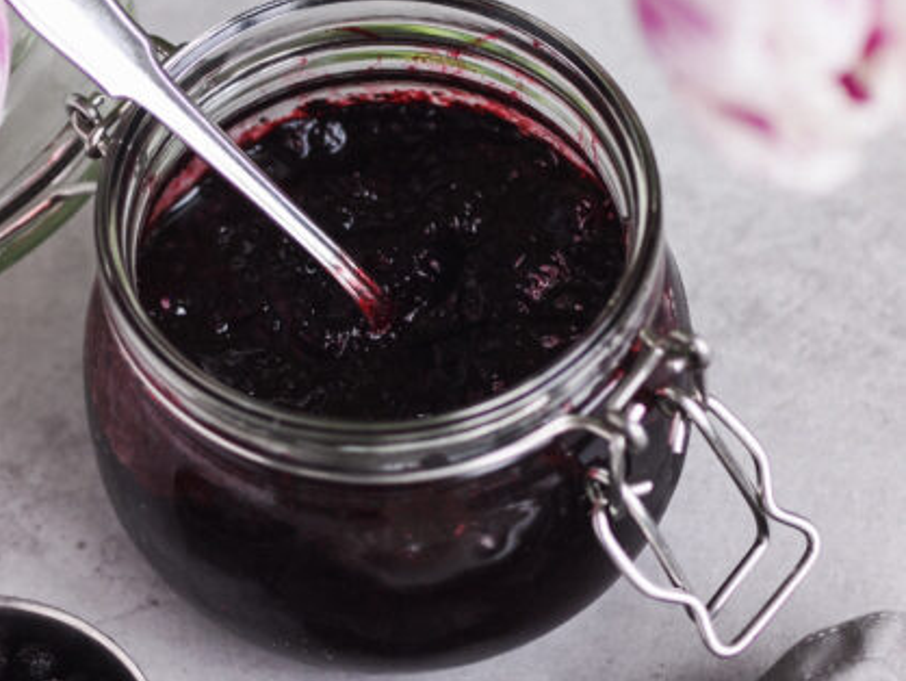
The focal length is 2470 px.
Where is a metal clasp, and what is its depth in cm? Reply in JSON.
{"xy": [722, 445], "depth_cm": 43.2}
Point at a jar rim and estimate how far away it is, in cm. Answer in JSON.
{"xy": [425, 428], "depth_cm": 39.7}
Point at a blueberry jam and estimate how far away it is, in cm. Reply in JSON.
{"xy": [315, 356], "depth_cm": 43.5}
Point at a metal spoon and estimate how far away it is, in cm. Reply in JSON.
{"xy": [144, 79], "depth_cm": 42.2}
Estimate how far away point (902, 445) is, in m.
0.50
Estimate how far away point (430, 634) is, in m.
0.43
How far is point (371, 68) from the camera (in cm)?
47.7
